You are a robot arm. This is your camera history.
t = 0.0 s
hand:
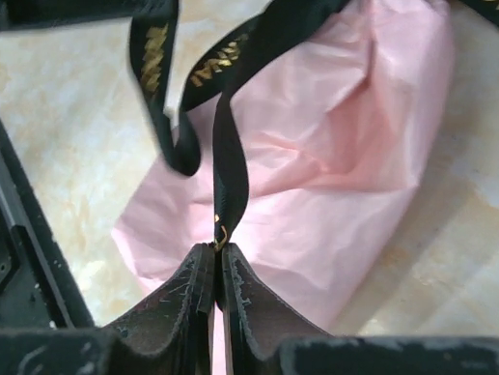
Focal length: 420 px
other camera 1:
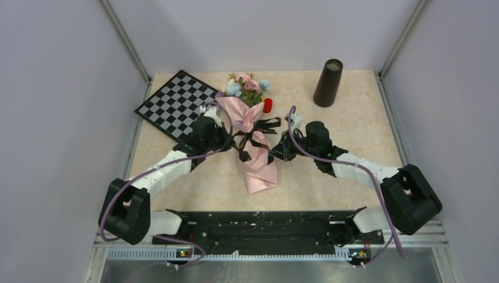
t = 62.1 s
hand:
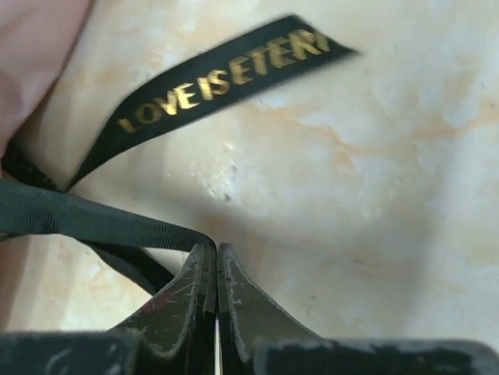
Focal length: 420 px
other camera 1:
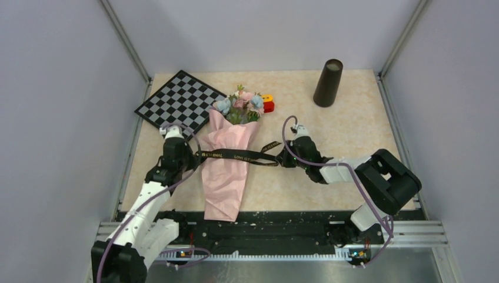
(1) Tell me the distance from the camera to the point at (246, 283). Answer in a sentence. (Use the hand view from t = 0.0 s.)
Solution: Measured from the camera, the point at (246, 283) is 103mm away.
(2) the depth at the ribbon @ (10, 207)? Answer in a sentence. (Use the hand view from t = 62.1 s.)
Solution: The distance between the lens and the ribbon @ (10, 207) is 152mm.
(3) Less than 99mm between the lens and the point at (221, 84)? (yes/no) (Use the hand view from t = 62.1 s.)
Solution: no
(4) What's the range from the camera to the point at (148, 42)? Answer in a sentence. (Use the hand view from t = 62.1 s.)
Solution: Relative to the camera, the point at (148, 42) sits at a depth of 184mm.
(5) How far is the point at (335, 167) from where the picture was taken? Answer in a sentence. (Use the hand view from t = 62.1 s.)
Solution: The estimated depth of the point at (335, 167) from the camera is 147mm.
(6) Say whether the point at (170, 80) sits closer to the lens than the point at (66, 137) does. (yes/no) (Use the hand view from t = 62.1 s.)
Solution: yes
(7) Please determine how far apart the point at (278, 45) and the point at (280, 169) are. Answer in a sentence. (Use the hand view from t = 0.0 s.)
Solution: A straight line from the point at (278, 45) to the point at (280, 169) would be 63mm long.
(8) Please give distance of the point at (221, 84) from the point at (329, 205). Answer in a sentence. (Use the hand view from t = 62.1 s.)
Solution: The segment joining the point at (221, 84) and the point at (329, 205) has a length of 64mm.
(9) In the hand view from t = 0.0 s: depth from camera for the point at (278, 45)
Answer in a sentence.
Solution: The camera sees the point at (278, 45) at a depth of 211mm.
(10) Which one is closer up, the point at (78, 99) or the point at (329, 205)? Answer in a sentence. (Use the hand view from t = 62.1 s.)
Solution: Depth-wise, of the point at (78, 99) and the point at (329, 205), the nearer is the point at (329, 205).
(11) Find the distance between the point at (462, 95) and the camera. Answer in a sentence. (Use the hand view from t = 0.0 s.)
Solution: The photo places the point at (462, 95) at a depth of 231mm.
